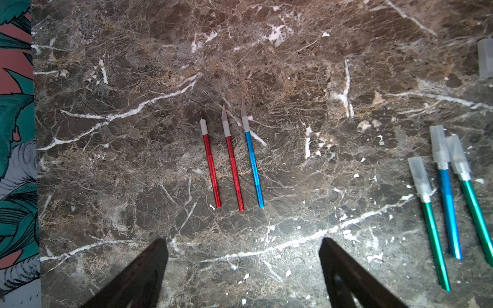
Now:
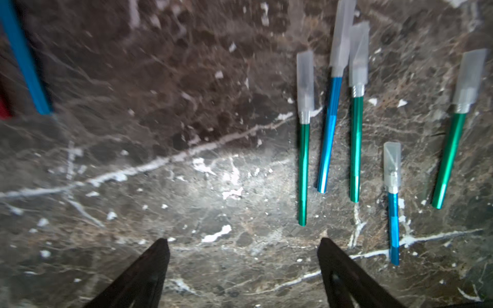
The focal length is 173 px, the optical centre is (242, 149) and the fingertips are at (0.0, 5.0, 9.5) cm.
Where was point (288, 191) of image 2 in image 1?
[424, 256]
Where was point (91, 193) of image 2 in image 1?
[277, 256]
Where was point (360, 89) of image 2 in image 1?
[466, 175]
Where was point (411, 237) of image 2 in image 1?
out of view
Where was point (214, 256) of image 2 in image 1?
out of view
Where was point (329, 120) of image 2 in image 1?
[447, 198]
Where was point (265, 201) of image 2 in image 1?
[404, 265]
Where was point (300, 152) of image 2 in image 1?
[427, 223]
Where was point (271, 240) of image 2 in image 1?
[417, 304]
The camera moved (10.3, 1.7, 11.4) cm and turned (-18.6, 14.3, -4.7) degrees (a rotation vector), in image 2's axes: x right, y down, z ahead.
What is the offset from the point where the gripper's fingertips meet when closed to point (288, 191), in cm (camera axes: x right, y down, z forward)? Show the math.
Match in image 1: (424, 256)
Lens distortion: small, but non-square pixels can throw off triangulation
Depth by eye ≈ 16.4 cm
Right of the camera ≈ 4.4 cm
Down from the camera ≈ 3.7 cm
From the fingertips = (right, down, depth) − fingertips = (4.4, 3.7, 16.4) − (0.0, 5.0, 9.5) = (4.4, -1.3, 6.9) cm
Between the fingers? no
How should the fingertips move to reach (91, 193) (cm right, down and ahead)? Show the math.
Match in image 1: (277, 256)
Lens distortion: small
With the camera's turn undone = (277, 256) rotated by (18.6, -14.3, 4.7) degrees = (226, 189)
Disparity in x = 226 − 91 = 135 px
Pixels from centre = 226 − 242 = -16 px
Depth = (focal length × move right − pixels from centre × move ahead) ÷ disparity = (173 × 10.3 − (-16) × 11.4) ÷ 135 = (1781.9 − (-182.4)) ÷ 135 = 1964.3 ÷ 135 = 14.6 cm
Right of the camera ≈ -12.7 cm
Down from the camera ≈ 3.5 cm
From the fingertips = (right, down, depth) − fingertips = (-12.7, 3.5, 14.6) − (0.0, 5.0, 9.5) = (-12.7, -1.5, 5.1) cm
Between the fingers? no
